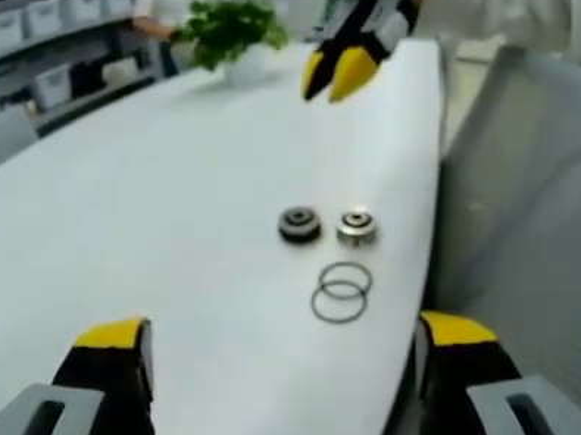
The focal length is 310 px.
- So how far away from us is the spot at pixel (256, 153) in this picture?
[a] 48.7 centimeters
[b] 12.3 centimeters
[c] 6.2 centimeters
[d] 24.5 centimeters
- a
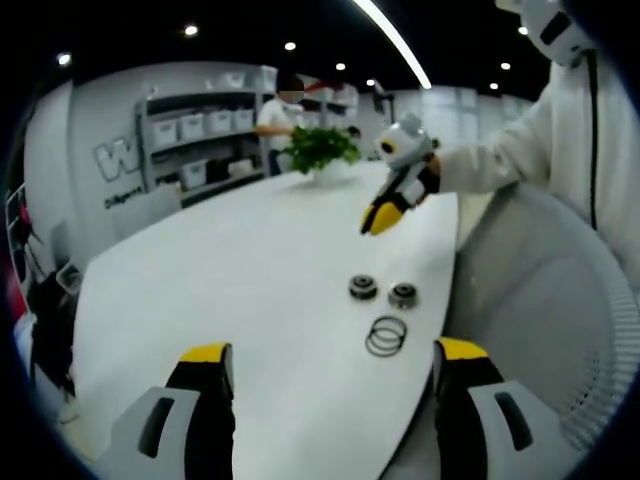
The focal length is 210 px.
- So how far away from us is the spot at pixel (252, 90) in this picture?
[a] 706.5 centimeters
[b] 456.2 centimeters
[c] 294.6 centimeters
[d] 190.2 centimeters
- d
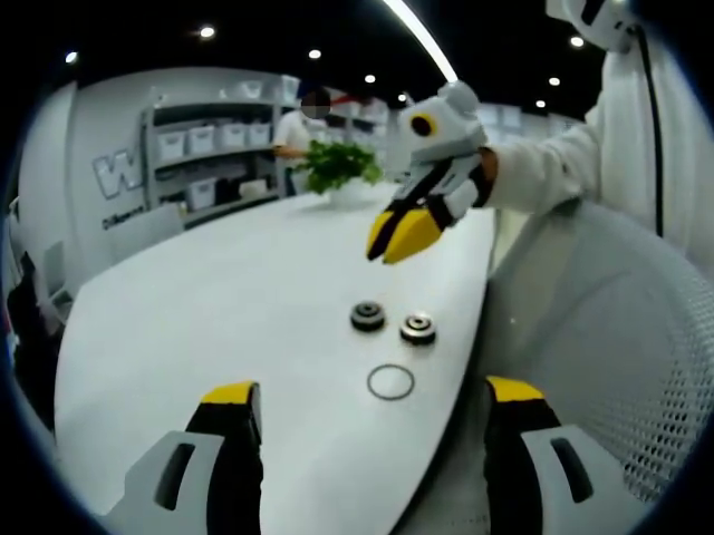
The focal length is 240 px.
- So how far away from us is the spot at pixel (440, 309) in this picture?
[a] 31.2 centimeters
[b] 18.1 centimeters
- a
